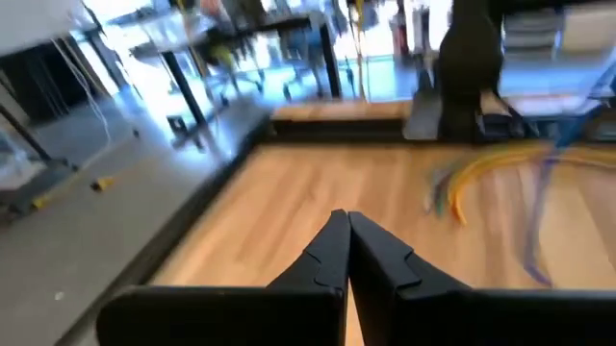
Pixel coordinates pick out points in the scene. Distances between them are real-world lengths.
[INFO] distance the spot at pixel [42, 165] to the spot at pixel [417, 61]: 3.7 m
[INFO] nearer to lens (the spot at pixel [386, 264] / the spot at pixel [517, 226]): the spot at pixel [386, 264]
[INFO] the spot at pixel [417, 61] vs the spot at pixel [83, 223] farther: the spot at pixel [417, 61]
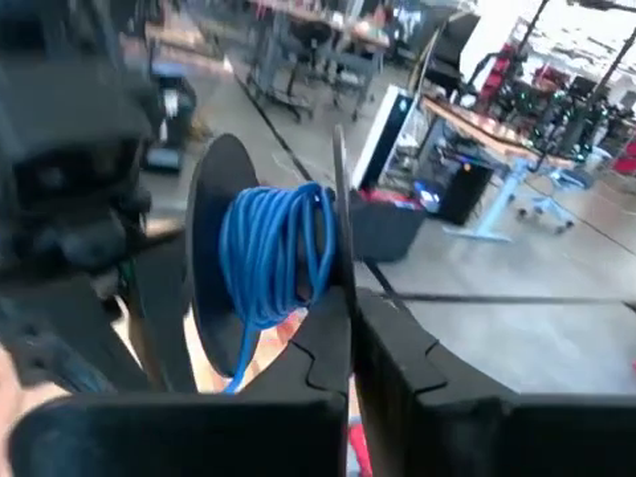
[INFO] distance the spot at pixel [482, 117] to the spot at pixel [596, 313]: 1.8 m
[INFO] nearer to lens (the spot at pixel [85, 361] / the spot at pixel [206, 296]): the spot at pixel [206, 296]
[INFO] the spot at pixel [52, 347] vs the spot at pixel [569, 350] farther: the spot at pixel [569, 350]
